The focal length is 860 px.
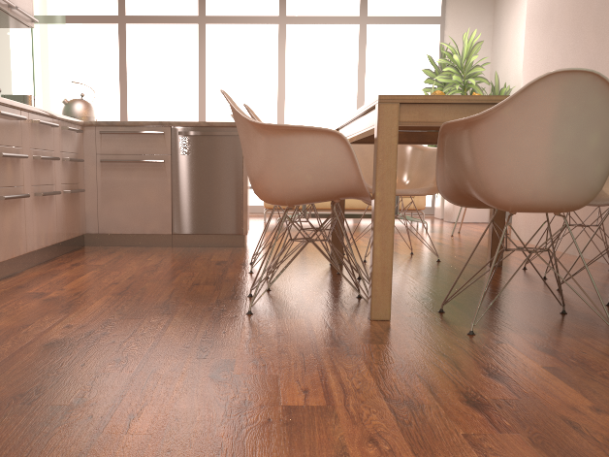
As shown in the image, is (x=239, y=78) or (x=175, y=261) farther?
(x=239, y=78)

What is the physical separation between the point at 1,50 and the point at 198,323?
4.39 metres

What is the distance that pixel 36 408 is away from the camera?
6.21 ft

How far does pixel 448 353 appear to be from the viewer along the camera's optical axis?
2627 mm

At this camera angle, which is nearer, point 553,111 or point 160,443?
point 160,443

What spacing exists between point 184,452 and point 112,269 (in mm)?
3284

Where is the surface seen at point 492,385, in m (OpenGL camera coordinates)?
(0.49, -0.41, -2.23)

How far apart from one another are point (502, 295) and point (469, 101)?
1.13m

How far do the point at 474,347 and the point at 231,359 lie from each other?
0.79m

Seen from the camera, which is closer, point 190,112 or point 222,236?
point 222,236

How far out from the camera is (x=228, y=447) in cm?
165

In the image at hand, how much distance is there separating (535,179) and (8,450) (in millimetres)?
1979

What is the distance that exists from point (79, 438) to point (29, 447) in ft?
0.35

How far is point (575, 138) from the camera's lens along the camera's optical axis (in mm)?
2897

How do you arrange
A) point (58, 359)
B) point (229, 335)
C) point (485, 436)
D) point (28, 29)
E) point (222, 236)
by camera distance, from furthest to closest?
1. point (28, 29)
2. point (222, 236)
3. point (229, 335)
4. point (58, 359)
5. point (485, 436)

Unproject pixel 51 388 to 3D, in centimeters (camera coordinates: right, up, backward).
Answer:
(-63, -40, -208)

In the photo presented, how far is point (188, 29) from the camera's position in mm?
11262

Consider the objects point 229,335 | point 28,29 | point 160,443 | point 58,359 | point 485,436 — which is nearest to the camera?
point 160,443

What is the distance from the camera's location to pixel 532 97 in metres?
2.86

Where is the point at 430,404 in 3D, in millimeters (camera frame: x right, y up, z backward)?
(299, -416, -2028)

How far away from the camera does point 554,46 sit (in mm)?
6733

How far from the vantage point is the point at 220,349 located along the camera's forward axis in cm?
261

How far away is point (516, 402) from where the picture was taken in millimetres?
2068
